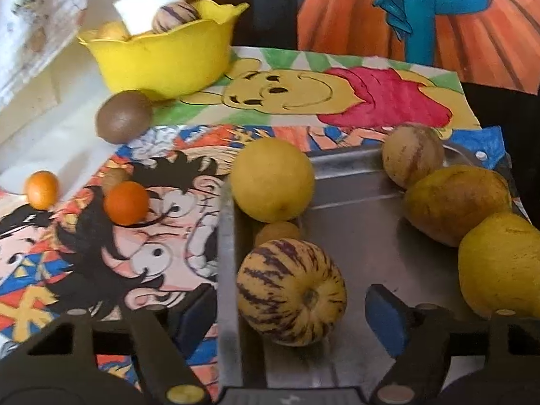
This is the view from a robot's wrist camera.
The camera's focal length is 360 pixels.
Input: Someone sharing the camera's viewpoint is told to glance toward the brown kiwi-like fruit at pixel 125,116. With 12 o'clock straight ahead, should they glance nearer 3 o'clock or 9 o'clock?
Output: 9 o'clock
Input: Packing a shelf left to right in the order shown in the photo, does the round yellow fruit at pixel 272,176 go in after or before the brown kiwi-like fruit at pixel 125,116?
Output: after
